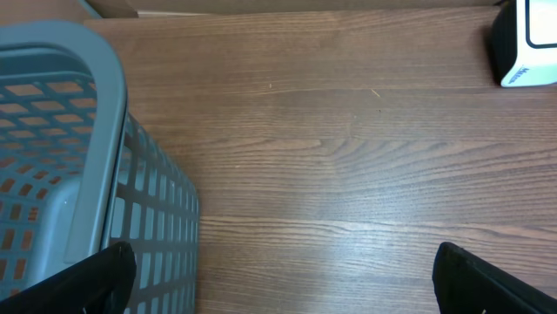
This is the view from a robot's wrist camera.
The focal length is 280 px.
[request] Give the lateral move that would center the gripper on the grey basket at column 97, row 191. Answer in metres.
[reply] About 0.096 meters to the left, I think.
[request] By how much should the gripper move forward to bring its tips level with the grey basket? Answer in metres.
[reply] Roughly 0.055 meters ahead of the tips.
